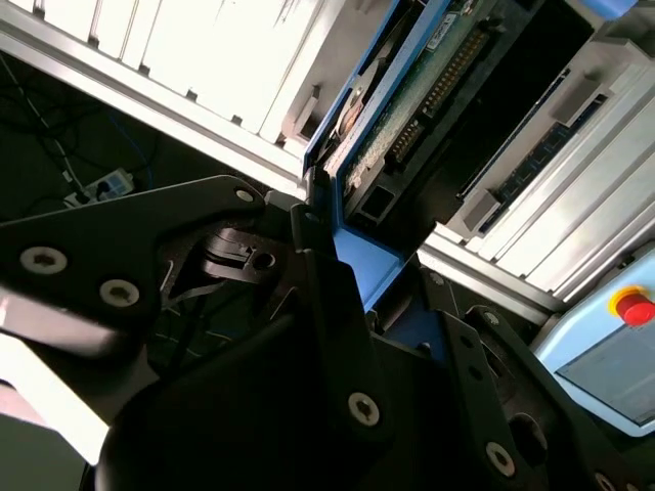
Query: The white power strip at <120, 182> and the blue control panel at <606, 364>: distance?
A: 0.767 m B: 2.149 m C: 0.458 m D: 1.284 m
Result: D: 1.284 m
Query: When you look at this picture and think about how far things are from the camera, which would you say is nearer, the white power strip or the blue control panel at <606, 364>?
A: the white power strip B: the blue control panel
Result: B: the blue control panel
